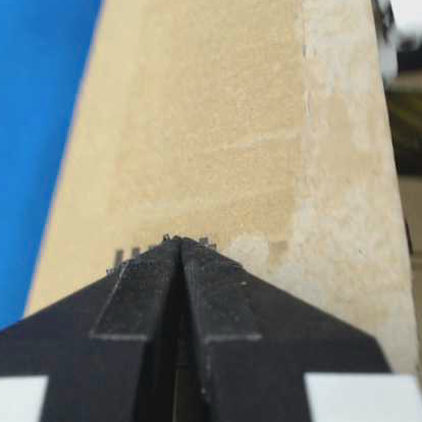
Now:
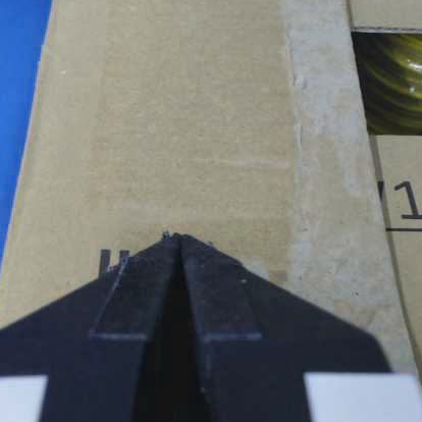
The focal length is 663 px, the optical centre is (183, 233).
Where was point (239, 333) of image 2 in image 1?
on the gripper
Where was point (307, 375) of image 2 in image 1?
on the gripper
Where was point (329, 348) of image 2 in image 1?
on the gripper
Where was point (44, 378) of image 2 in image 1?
on the gripper
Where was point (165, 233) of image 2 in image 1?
moved
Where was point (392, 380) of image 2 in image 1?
on the gripper
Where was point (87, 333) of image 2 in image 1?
on the gripper
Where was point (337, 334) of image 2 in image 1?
on the gripper
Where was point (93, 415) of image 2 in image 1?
on the gripper
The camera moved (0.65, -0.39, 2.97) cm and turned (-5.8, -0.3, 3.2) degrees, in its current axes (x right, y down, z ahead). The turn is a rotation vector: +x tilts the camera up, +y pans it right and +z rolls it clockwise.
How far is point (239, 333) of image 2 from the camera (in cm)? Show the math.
In image 1: it moves with the camera, so can't triangulate
Depth: about 9.9 cm
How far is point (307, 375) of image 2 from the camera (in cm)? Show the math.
In image 1: it moves with the camera, so can't triangulate
Depth: about 8.4 cm
